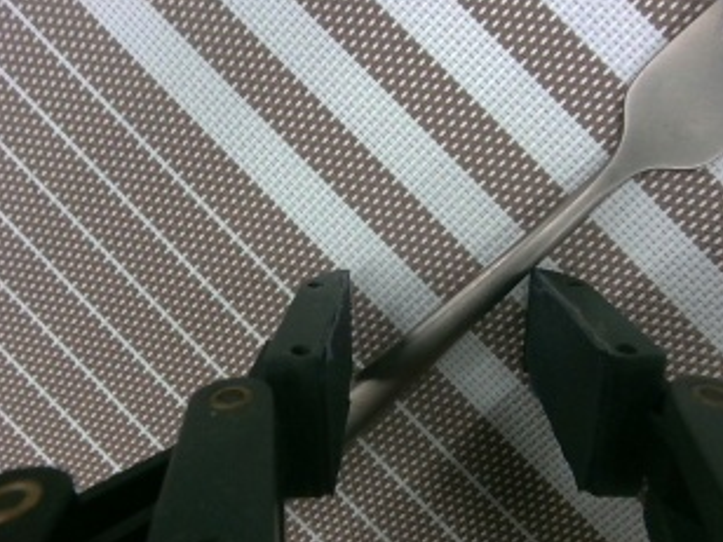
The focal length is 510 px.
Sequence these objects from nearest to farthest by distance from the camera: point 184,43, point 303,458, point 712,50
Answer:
point 303,458 → point 712,50 → point 184,43

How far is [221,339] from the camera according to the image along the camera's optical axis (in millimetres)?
123

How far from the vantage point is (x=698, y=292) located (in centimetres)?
10.1

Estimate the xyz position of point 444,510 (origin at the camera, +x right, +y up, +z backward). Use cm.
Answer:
(2.0, -5.6, -11.7)

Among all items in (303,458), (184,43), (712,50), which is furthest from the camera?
(184,43)

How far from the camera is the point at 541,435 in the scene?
11.1cm

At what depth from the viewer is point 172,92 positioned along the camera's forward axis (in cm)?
12.0

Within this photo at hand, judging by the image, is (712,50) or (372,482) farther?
(372,482)

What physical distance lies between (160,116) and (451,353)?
3.38 inches

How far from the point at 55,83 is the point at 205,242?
52mm

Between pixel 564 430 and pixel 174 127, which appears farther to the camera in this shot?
pixel 174 127

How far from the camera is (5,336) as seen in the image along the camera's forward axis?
0.135 m

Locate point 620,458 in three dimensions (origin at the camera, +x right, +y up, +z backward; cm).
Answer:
(3.6, -2.6, -6.8)

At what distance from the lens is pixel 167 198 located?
0.122 m

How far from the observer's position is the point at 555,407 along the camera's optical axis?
8.1cm

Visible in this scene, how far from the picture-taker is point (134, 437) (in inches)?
5.15

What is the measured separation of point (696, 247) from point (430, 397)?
65 mm

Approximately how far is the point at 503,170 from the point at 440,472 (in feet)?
0.229

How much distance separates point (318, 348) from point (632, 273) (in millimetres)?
71

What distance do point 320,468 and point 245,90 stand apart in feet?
0.273

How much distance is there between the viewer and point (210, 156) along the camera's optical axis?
0.119 m

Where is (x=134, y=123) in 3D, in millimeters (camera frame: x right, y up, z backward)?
(-52, 34, -122)
